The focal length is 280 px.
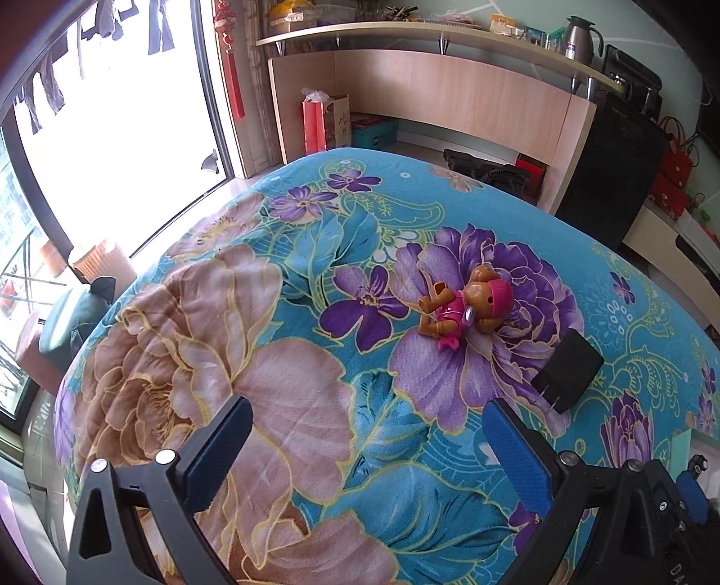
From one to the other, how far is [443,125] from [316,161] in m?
1.11

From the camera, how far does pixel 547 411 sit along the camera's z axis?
0.16 m

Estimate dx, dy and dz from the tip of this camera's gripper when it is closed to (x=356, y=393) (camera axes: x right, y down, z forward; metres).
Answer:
(-0.005, 0.015, 0.045)

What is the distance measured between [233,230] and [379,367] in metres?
0.20

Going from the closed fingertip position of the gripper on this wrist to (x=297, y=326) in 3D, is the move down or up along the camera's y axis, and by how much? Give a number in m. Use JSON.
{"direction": "up", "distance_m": 0.028}

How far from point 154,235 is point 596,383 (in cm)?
161.6

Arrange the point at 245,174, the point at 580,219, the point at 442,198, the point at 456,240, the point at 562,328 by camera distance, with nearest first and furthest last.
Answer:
1. the point at 562,328
2. the point at 456,240
3. the point at 442,198
4. the point at 580,219
5. the point at 245,174

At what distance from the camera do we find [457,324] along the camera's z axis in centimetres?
18.3

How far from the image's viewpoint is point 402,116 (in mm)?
1147

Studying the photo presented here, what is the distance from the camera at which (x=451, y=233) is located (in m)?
0.26

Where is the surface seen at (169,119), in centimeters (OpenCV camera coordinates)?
(-106.1, -107.2, 91.4)

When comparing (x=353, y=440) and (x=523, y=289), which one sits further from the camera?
(x=523, y=289)

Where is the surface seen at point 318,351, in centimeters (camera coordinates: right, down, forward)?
(-3.3, 2.4, 19.1)

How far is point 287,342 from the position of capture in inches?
7.53

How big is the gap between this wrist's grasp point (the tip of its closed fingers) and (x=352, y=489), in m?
0.07

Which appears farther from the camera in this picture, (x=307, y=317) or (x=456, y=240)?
(x=456, y=240)

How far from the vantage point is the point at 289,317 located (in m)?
0.20

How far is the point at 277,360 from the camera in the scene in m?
0.18

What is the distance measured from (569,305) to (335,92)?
1560 millimetres

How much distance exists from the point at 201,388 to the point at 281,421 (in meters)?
0.07

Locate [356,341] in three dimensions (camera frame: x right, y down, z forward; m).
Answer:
(-0.007, 0.017, 0.196)

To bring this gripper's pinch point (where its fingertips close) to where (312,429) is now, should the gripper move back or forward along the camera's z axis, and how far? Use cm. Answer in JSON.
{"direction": "forward", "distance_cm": 2.9}

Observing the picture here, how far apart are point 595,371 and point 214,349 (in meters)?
0.29

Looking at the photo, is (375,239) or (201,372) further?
(375,239)

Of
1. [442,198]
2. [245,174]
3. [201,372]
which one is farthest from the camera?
[245,174]

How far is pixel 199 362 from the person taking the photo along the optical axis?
179 mm

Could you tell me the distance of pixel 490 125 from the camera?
955 millimetres
